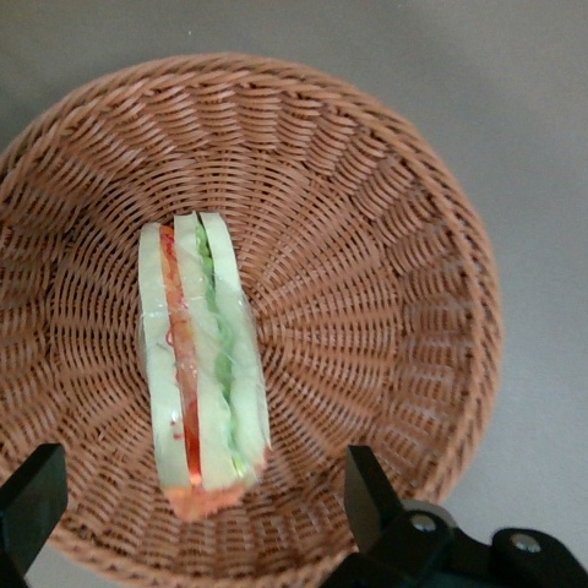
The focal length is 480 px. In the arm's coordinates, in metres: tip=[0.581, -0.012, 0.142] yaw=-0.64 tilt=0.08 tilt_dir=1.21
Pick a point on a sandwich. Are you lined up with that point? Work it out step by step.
Sandwich: pixel (199, 387)
Spot straight below the gripper: (214, 430)
Error right in the picture ≈ -0.007 m
Error up in the picture ≈ 0.013 m
Picture right, in the arm's axes = (cos(yaw), sin(yaw)) = (cos(-0.64), sin(-0.64)) = (0.802, -0.597)
Picture up, in the arm's axes = (-sin(yaw), cos(yaw)) = (0.597, 0.802)
Move = error right * picture right + error up * picture up = -0.007 * (0.802, -0.597) + 0.013 * (0.597, 0.802) = (0.002, 0.015) m
Goal = tip + move = (0.581, -0.012) + (0.002, 0.015) = (0.583, 0.003) m
Distance to move = sqrt(0.002^2 + 0.015^2) = 0.015 m
Lined up (within 0.02 m)? 0.015 < 0.02, so yes
